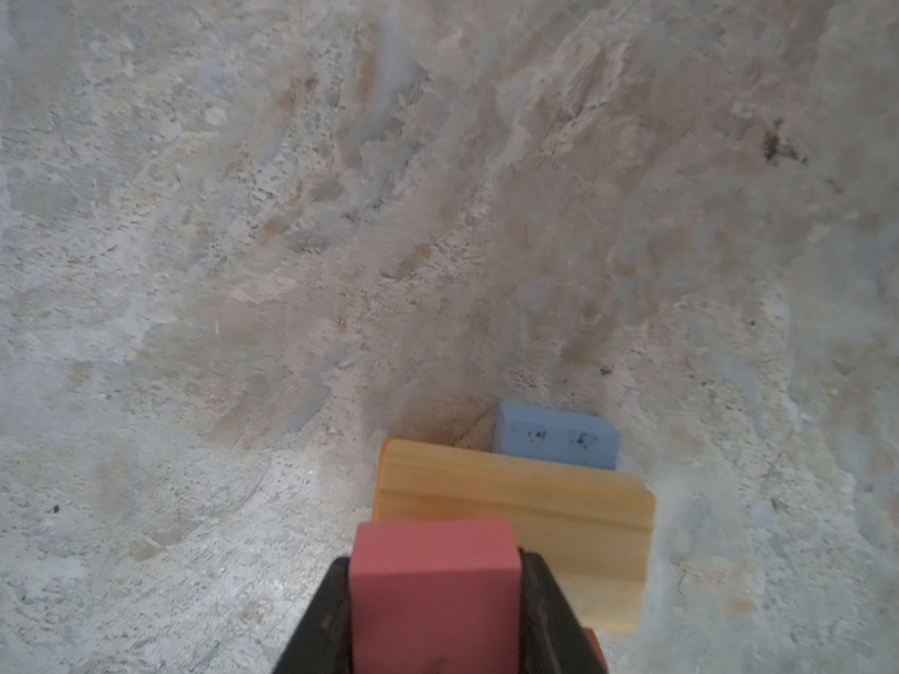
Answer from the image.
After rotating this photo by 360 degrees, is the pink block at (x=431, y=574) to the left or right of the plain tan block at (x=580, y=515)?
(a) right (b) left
b
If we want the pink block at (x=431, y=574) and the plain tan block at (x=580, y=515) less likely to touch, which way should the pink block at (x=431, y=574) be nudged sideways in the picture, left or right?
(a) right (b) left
b
